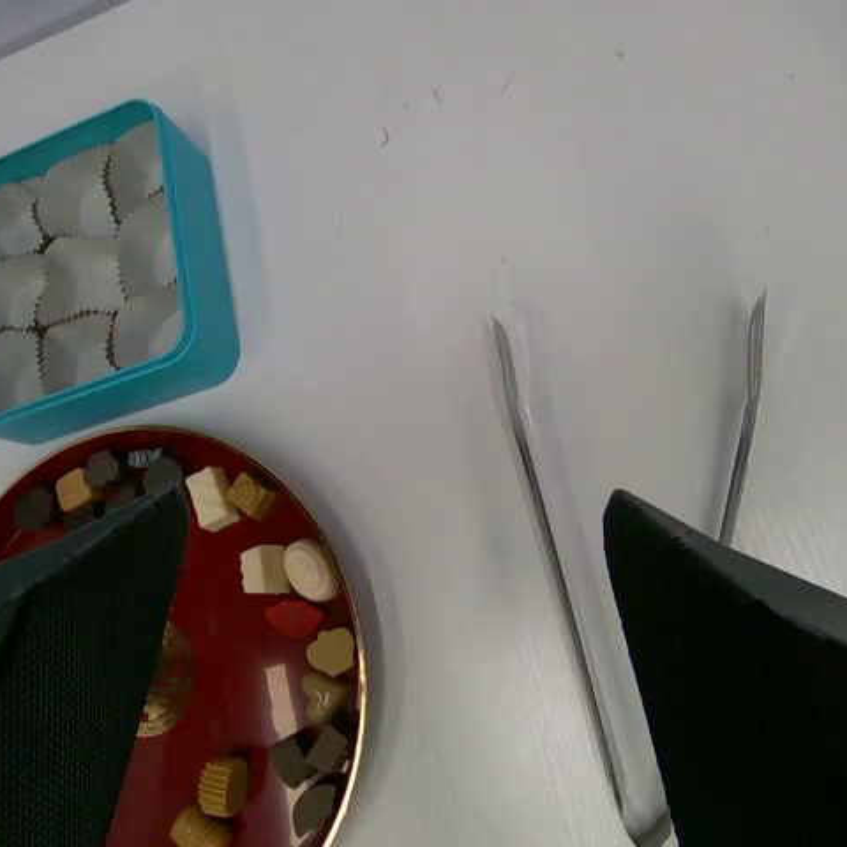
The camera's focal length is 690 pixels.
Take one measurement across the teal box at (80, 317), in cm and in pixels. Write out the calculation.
Physical span ≈ 19.7 cm
Edges: (52, 137), (98, 423)
Apparent span = √((98 - 52)² + (423 - 137)²) = 290 px
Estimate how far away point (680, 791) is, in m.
0.110
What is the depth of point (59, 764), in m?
0.096
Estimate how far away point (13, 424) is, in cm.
44.3
